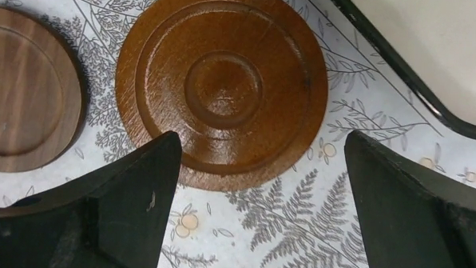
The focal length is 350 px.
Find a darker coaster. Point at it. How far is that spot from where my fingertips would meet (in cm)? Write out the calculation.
Where the fingertips would meet: pixel (262, 138), depth ~ 14.9 cm
Darker coaster: pixel (222, 74), depth ~ 18.1 cm
Ahead = object depth - fingertip depth = 18.1 - 14.9 = 3.2 cm
Right of the fingertips ~ -2.1 cm
Down from the fingertips ~ -3.0 cm
Distance = sqrt(ahead**2 + right**2 + down**2) = sqrt(3.2**2 + (-2.1)**2 + (-3.0)**2) = 4.9 cm
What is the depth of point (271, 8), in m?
0.173
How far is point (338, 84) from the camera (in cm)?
18.7
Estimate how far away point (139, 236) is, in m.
0.100
